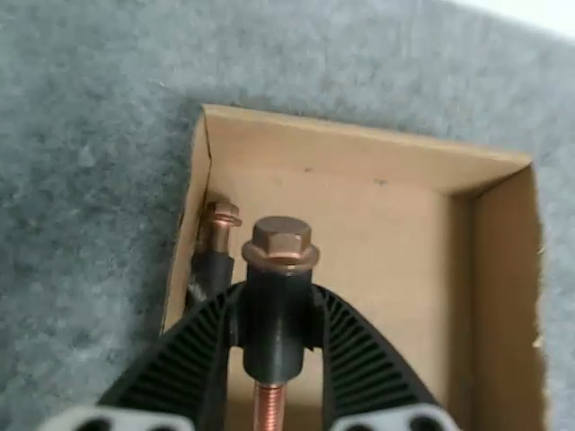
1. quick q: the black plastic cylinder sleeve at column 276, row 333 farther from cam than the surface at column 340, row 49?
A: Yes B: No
B: No
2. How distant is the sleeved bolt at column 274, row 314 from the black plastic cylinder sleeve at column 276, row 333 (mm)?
6 mm.
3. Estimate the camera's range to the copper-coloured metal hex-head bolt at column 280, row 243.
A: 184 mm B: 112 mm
B: 112 mm
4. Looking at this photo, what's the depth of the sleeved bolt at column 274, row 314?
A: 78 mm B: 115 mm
B: 115 mm
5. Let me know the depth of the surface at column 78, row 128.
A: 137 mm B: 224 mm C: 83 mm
B: 224 mm
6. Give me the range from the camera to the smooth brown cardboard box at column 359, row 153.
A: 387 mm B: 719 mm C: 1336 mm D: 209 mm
D: 209 mm
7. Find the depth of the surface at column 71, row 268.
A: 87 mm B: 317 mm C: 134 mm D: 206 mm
D: 206 mm
